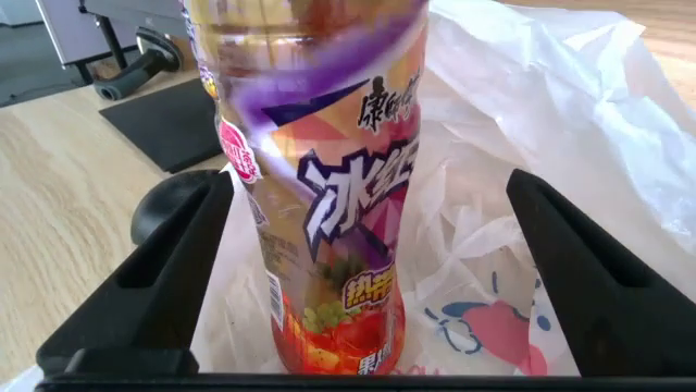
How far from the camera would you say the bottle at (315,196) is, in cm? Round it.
9 cm
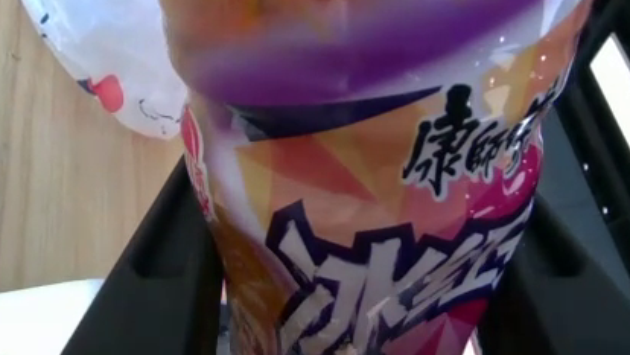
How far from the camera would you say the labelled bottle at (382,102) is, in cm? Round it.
6 cm
